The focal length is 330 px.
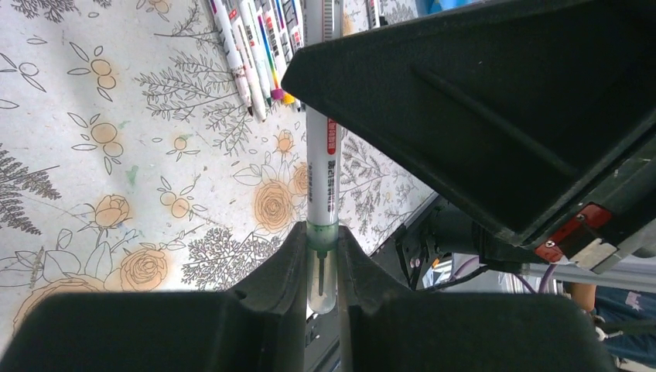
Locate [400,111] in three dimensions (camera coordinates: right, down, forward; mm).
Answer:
(19, -21, 91)

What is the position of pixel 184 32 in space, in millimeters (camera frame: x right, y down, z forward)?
(-97, -105, 220)

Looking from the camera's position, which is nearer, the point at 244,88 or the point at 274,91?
the point at 244,88

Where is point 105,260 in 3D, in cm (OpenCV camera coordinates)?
(-12.5, 4.0, 18.3)

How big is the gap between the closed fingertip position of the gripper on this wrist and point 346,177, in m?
0.20

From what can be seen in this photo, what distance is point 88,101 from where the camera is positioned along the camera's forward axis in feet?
0.59

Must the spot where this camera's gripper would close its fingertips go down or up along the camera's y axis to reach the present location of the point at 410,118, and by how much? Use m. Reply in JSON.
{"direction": "up", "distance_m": 0.038}

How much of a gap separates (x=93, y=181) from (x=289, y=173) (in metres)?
0.14

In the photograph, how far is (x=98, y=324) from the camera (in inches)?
1.28

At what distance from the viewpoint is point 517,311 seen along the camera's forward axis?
1.33 inches

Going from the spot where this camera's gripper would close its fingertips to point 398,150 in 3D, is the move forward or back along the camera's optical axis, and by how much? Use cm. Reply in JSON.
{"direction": "back", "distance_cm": 5.6}

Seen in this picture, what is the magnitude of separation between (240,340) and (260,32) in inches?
10.20

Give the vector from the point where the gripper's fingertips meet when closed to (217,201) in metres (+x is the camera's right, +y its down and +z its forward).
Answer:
(-0.077, -0.010, 0.086)

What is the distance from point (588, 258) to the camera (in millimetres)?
83

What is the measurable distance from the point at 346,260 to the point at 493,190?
0.05m

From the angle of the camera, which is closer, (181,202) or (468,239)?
(181,202)

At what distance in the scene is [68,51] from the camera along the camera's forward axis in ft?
0.57

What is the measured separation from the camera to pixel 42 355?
0.03 metres

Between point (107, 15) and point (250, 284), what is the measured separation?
19.3 cm

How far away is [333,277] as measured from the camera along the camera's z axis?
0.418ft

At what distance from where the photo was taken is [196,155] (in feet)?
0.74

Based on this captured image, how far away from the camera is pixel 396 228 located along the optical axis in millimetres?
416

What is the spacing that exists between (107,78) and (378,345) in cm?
21.0

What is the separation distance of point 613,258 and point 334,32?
0.307 ft

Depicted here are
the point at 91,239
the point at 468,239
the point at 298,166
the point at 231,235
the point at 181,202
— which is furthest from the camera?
the point at 468,239

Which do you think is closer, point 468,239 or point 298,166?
point 298,166

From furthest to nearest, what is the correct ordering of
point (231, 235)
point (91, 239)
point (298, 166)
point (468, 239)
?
1. point (468, 239)
2. point (298, 166)
3. point (231, 235)
4. point (91, 239)
